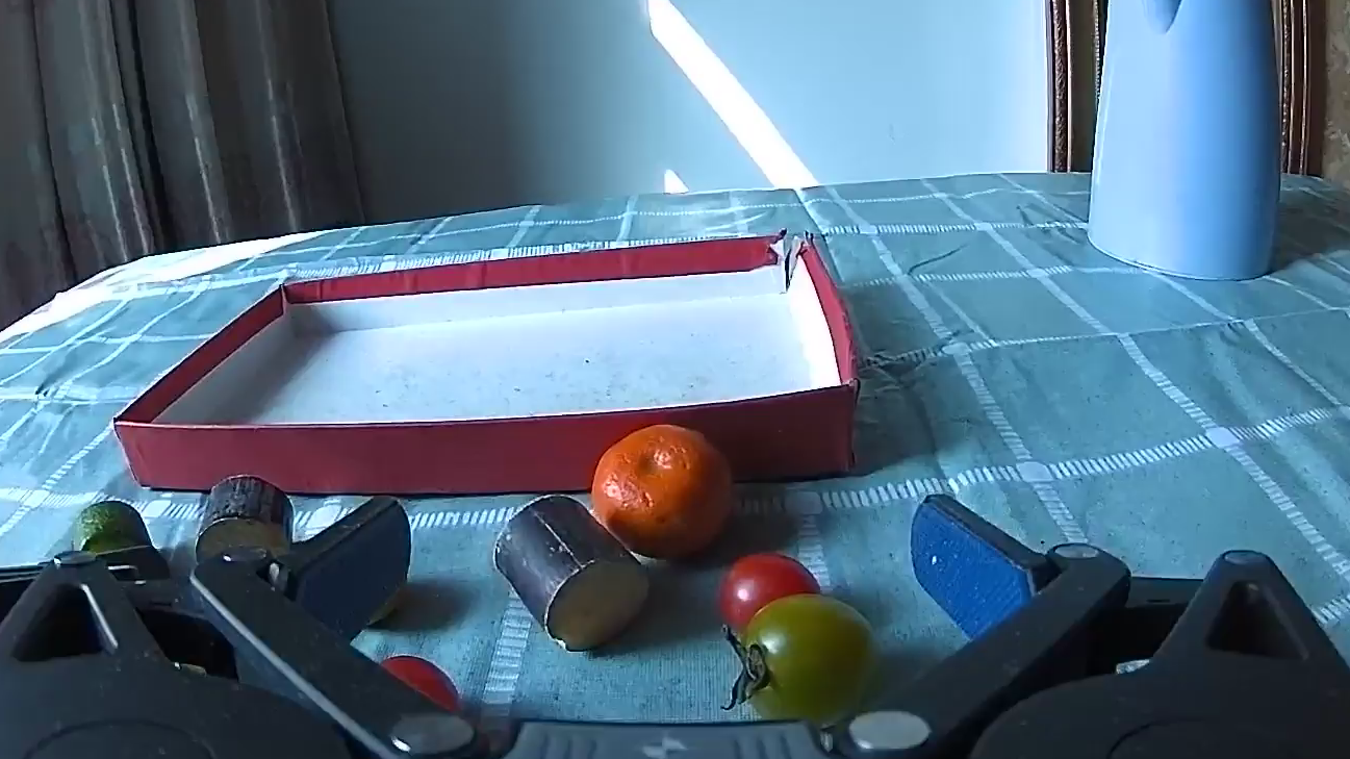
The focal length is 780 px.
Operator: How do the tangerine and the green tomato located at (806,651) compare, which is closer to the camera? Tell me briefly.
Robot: The green tomato sits closer.
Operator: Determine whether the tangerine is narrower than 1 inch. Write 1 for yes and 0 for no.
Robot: 0
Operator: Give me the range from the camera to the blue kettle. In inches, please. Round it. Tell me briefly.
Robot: Roughly 16 inches from the viewpoint.
